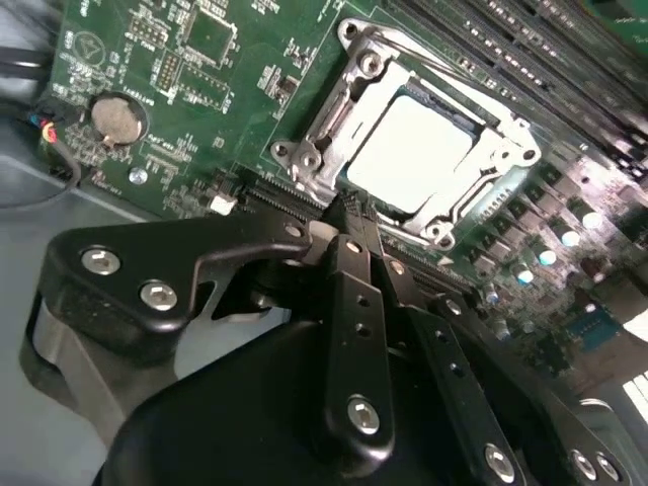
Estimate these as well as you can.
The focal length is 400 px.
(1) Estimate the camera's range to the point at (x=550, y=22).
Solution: 0.145 metres
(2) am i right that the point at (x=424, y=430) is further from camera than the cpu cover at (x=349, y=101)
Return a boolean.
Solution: false
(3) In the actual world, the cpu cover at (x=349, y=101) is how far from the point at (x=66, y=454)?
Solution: 0.151 metres
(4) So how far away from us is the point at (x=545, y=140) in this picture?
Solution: 0.172 metres
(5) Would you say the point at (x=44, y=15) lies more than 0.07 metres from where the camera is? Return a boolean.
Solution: true
